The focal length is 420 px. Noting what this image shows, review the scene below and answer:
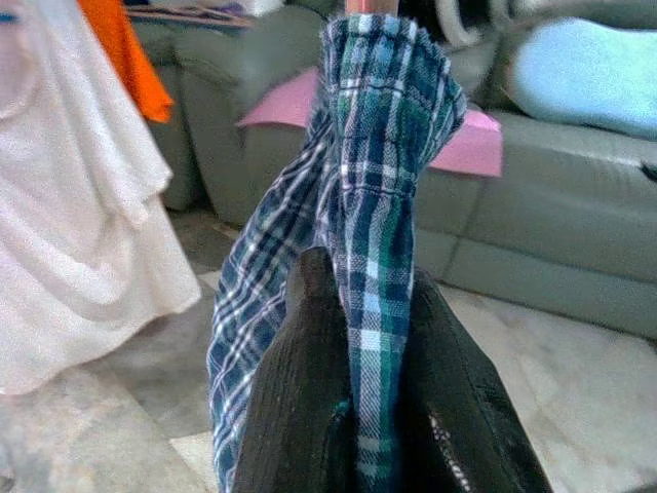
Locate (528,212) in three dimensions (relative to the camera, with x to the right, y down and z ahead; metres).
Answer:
(0.437, -0.074, 0.924)

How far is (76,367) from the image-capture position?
0.894 meters

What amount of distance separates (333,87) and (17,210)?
0.767 m

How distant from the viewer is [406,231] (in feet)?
0.216

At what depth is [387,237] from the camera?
0.210 ft

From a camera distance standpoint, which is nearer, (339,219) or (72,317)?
(339,219)

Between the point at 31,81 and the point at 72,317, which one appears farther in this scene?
the point at 72,317

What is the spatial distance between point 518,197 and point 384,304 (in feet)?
3.095

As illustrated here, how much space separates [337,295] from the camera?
71 millimetres

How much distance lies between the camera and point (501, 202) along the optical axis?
0.917 meters

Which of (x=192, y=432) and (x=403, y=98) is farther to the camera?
(x=192, y=432)

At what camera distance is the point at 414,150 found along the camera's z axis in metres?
0.071

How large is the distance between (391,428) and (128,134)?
0.726 m

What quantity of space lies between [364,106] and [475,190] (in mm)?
884

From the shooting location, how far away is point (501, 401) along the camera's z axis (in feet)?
0.190

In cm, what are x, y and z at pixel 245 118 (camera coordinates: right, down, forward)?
(-19.4, -28.7, 94.1)

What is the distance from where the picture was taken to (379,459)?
0.056m

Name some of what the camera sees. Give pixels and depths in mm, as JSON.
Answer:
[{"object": "cloth", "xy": [375, 257], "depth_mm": 63}]
